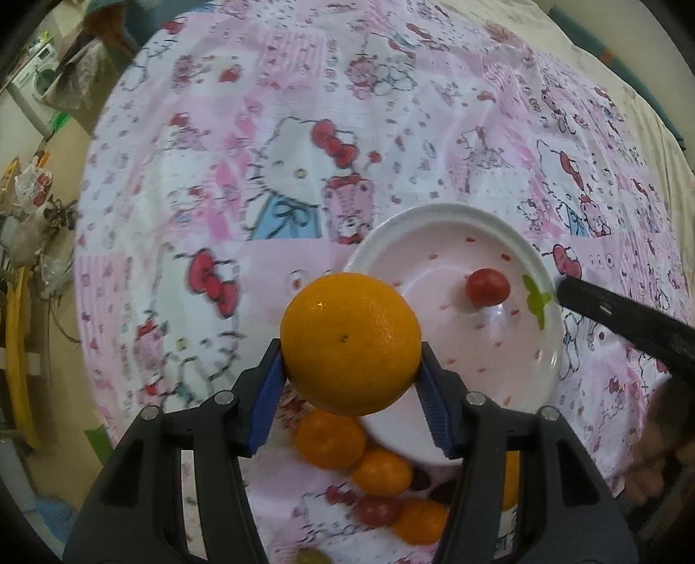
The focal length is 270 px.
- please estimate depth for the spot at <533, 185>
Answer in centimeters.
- 23.7 centimeters
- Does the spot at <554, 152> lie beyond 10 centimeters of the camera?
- yes
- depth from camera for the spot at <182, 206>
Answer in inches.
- 6.6 inches
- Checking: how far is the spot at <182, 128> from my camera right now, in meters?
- 0.188 meters
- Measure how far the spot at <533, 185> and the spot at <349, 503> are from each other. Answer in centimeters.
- 35.6 centimeters
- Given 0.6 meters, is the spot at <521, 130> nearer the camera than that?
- yes
